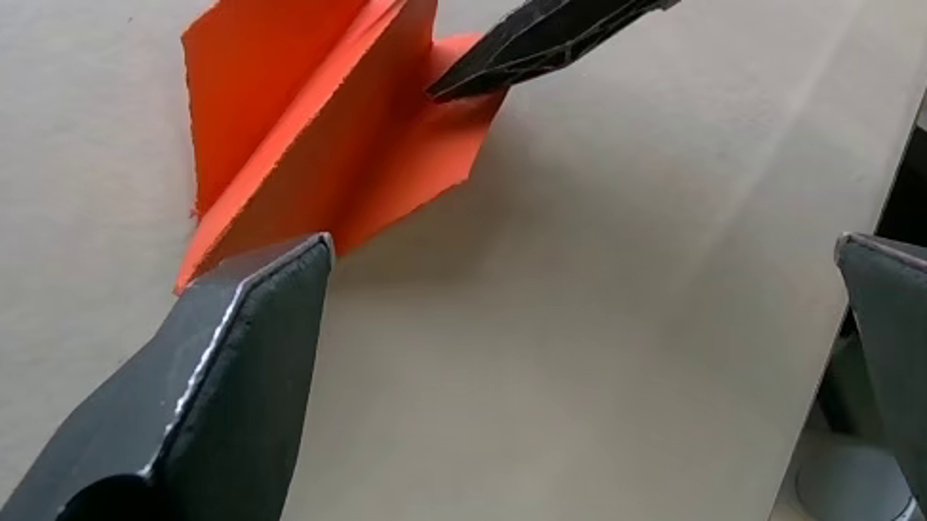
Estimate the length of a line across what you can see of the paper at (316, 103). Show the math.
Real size ≈ 7.8 cm
Edge pixels: (191, 100), (497, 109)
Size in pixels = √((497 - 191)² + (109 - 100)²) = 306 px
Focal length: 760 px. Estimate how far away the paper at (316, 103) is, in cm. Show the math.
Depth = focal length × real size / size in pixels = 760 × 7.8 / 306 = 19.4 cm
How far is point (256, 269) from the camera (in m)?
0.08
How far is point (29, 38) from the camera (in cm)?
19.3
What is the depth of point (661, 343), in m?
0.22
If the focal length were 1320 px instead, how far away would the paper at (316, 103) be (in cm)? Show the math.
Depth = focal length × real size / size in pixels = 1320 × 7.8 / 306 = 33.6 cm
